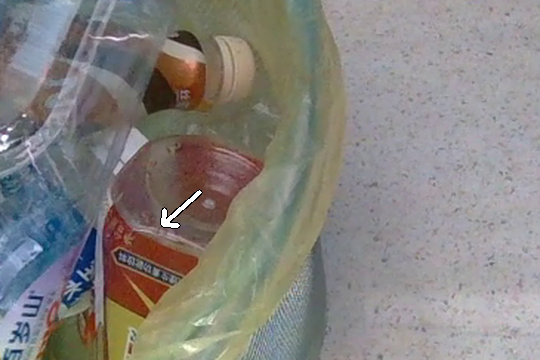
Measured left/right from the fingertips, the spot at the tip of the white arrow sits 3.9 centimeters to the left.
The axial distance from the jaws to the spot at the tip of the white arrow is 9.2 centimeters.
